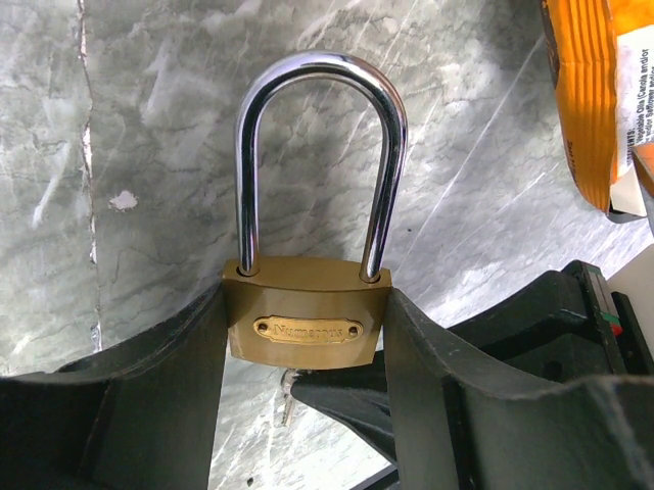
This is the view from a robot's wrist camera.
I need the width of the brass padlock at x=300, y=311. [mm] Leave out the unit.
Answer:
47
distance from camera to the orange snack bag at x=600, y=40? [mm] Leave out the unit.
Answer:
126
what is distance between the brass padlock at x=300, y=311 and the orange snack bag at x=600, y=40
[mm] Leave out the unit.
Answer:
130
